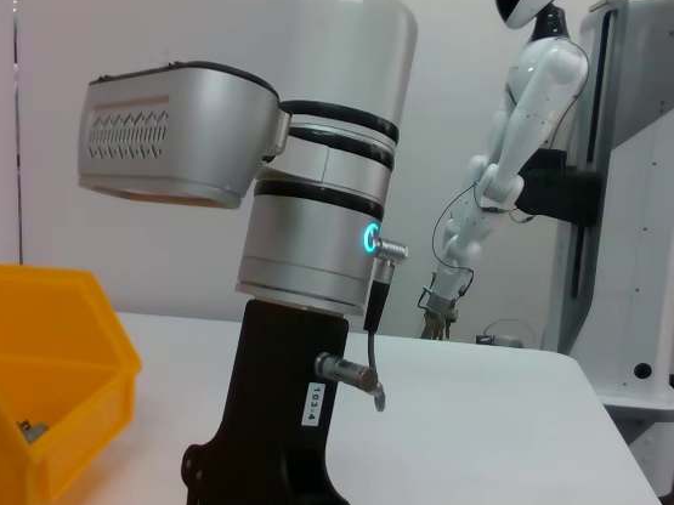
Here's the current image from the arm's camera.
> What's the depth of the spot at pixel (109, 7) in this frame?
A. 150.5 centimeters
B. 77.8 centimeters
B
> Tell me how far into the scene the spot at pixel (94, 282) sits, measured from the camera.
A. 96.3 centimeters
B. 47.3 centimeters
B
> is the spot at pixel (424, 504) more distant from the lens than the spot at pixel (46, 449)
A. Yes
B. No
A
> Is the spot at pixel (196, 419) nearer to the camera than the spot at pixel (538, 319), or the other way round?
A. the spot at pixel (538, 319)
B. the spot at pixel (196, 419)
B
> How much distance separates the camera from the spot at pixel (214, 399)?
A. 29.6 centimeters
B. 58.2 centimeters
B
